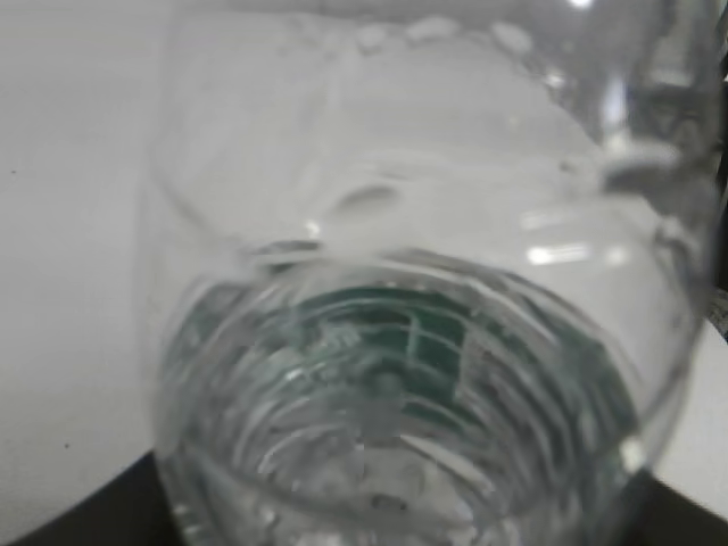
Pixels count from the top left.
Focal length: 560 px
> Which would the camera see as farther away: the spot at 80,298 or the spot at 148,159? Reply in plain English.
The spot at 148,159 sits farther back.
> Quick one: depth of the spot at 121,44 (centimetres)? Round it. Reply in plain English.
The camera is 44cm from the spot at 121,44.
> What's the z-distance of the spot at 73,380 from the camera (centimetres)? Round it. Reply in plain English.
I'd estimate 18cm.
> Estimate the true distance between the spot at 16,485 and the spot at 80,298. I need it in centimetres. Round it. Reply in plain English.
Approximately 8cm.
